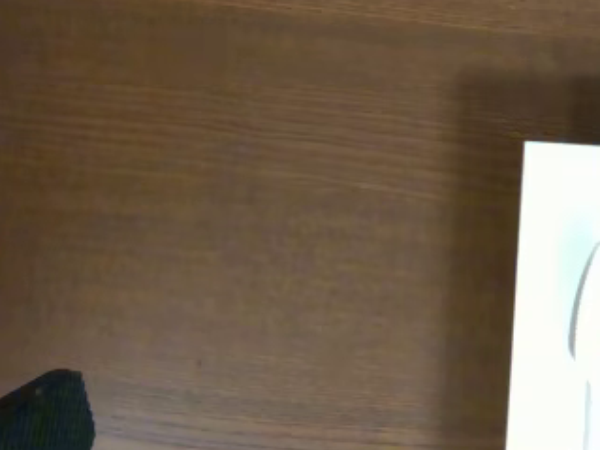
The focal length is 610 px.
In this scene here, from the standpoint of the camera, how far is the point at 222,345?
38.5 cm

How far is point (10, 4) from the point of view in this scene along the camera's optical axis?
1.301ft

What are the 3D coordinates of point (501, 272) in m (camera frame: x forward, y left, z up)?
(0.352, -0.120, -0.028)

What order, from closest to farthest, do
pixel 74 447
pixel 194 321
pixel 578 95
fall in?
1. pixel 74 447
2. pixel 578 95
3. pixel 194 321

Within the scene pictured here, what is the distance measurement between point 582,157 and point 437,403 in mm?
168

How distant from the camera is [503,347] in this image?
35.5 centimetres

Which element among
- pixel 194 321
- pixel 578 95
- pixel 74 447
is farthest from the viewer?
pixel 194 321

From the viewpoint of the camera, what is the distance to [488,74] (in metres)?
0.347

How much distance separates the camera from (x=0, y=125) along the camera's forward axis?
40.2 cm

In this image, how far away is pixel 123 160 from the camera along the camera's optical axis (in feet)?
1.277

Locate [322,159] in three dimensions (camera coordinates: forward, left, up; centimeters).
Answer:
(36.8, -1.5, 4.0)

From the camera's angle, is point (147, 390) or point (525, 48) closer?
point (525, 48)

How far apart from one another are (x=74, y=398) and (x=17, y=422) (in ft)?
0.046

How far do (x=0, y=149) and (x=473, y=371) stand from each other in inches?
12.57

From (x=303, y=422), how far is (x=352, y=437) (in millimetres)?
31

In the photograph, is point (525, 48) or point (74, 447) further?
point (525, 48)

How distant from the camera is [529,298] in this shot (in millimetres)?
306

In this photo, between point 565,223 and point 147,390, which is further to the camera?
point 147,390

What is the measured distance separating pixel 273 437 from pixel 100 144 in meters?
0.207

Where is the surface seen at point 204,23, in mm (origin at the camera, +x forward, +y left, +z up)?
(376, 57, 123)

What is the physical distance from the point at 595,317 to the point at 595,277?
23mm

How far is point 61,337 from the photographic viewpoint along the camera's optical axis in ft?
1.320

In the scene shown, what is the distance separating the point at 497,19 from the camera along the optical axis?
344 millimetres
